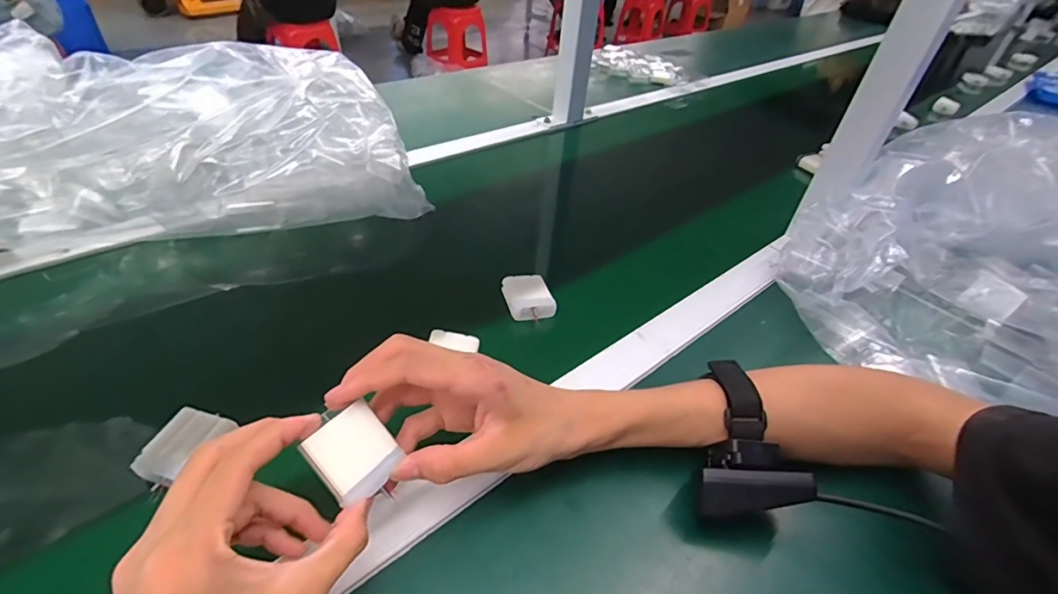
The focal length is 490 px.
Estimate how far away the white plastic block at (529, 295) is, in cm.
47.4
